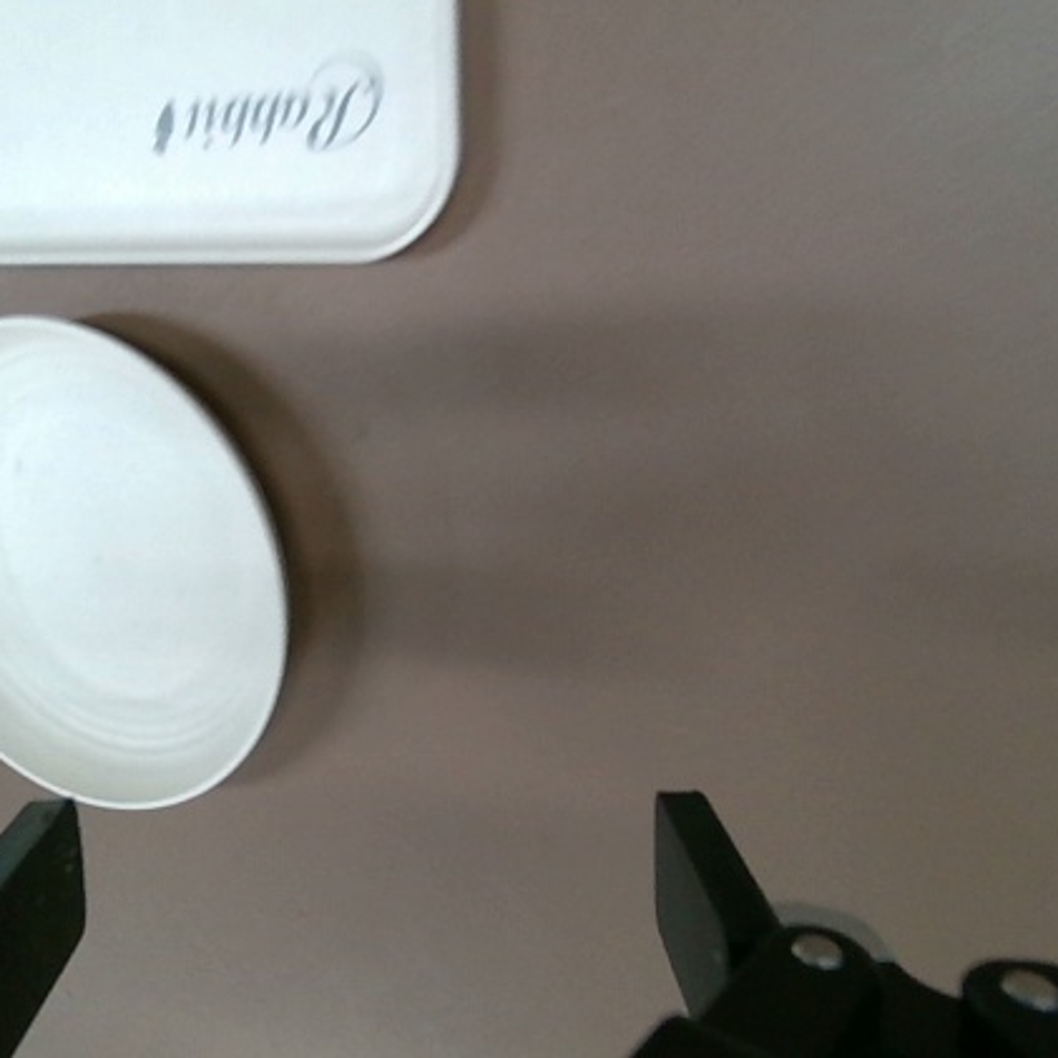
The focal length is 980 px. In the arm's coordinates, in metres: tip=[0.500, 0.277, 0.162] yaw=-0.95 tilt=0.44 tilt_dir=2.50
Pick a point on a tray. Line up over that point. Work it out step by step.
Tray: at (101, 54)
Spot straight below the gripper: (605, 526)
Error right in the picture ≈ -0.178 m
Error up in the picture ≈ 0.155 m
Picture right, in the arm's axes = (cos(yaw), sin(yaw)) = (cos(-0.95), sin(-0.95)) = (0.582, -0.813)
Picture up, in the arm's axes = (-sin(yaw), cos(yaw)) = (0.813, 0.582)
Move = error right × picture right + error up × picture up = -0.178 × (0.582, -0.813) + 0.155 × (0.813, 0.582) = (0.022, 0.235) m
Target = tip + move = (0.500, 0.277) + (0.022, 0.235) = (0.522, 0.512) m
Distance to move = √(0.022² + 0.235²) = 0.236 m
Lined up to begin with (within 0.02 m)? 0.236 ≥ 0.02, so no
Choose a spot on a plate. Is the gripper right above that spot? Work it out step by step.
Plate: at (81, 561)
Spot straight below the gripper: (605, 526)
Error right in the picture ≈ -0.214 m
Error up in the picture ≈ -0.036 m
Picture right, in the arm's axes = (cos(yaw), sin(yaw)) = (cos(-0.95), sin(-0.95)) = (0.582, -0.813)
Picture up, in the arm's axes = (-sin(yaw), cos(yaw)) = (0.813, 0.582)
Move = error right × picture right + error up × picture up = -0.214 × (0.582, -0.813) + (-0.036) × (0.813, 0.582) = (-0.154, 0.153) m
Target = tip + move = (0.500, 0.277) + (-0.154, 0.153) = (0.346, 0.430) m
Distance to move = √((-0.154)² + 0.153²) = 0.217 m
Lined up (within 0.02 m)? 0.217 ≥ 0.02, so no
